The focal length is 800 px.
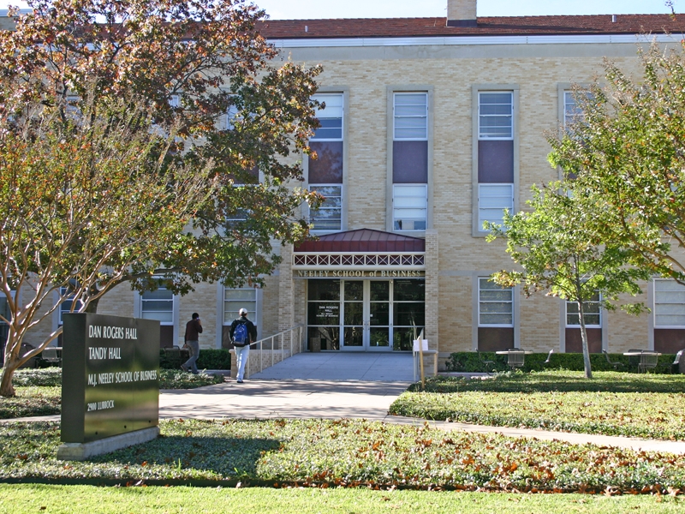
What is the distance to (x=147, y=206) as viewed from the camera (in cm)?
1573

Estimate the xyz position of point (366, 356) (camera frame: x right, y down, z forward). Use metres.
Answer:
(0.83, 3.40, 27.08)

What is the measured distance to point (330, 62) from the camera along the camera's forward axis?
2978 cm

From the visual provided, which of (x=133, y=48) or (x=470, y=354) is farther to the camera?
(x=470, y=354)

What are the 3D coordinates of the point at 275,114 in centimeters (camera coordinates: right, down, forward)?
(-178, -378, 2111)

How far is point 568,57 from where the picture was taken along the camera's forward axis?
29062 millimetres

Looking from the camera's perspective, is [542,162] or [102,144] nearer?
[102,144]

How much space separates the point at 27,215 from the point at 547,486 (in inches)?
406

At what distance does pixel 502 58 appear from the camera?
1154 inches

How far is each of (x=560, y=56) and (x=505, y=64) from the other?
199 cm

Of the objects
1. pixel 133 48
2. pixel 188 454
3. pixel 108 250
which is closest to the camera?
pixel 188 454

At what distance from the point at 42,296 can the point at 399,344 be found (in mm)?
17137

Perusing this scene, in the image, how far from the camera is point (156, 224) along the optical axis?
51.4 feet

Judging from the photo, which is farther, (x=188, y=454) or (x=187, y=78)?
(x=187, y=78)

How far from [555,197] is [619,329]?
10.1m

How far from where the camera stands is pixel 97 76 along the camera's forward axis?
17.5 meters

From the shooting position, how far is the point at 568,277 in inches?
832

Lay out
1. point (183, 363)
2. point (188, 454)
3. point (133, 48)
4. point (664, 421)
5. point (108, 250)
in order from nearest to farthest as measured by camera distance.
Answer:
point (188, 454) → point (664, 421) → point (108, 250) → point (133, 48) → point (183, 363)

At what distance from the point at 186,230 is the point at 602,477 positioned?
23.2 metres

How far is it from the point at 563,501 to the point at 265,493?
2.66 meters

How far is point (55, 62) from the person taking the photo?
19891 millimetres

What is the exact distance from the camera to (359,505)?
6816 millimetres

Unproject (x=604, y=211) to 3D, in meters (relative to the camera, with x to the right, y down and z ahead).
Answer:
(4.97, -0.87, 15.07)
